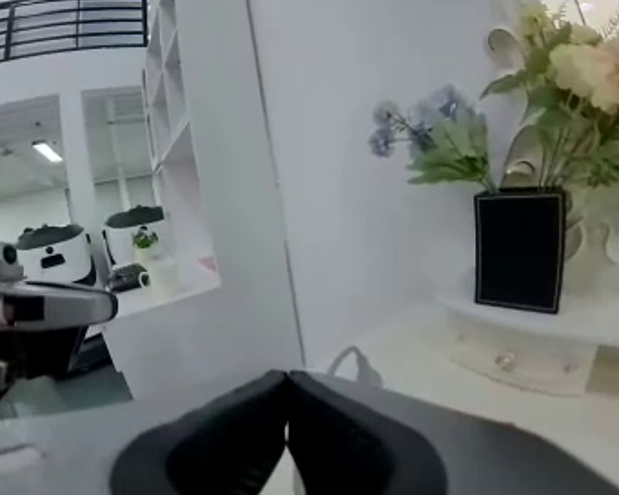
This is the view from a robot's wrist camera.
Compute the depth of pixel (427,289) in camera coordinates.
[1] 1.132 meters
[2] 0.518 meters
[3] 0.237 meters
2
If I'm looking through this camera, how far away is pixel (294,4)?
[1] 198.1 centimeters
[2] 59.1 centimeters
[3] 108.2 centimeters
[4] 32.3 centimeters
2
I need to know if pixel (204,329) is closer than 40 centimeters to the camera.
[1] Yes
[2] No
2
